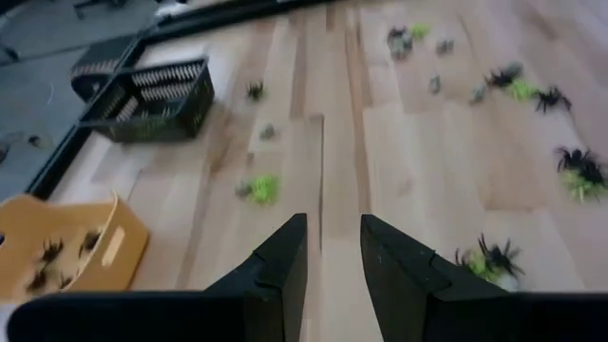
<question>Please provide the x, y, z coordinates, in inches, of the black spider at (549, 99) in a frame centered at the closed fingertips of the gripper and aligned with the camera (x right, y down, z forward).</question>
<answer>(8.6, -3.5, 7.0)</answer>
